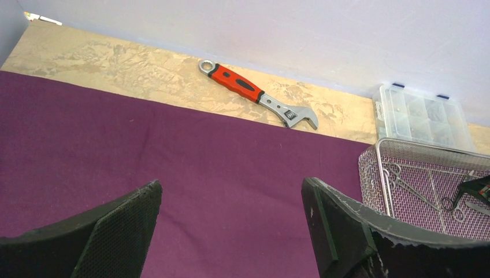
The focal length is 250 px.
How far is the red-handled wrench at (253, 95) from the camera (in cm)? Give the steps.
Physical size ≈ 24.7 cm
Edge pixels: (200, 70), (317, 126)
Size in pixels = sqrt((317 - 200)^2 + (126 - 70)^2) = 130 px
Depth = focal length * physical size / size in pixels = 250 * 24.7 / 130 = 47.5 cm
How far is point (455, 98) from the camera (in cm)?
55.4
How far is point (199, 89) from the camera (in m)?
0.461
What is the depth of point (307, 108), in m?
0.484
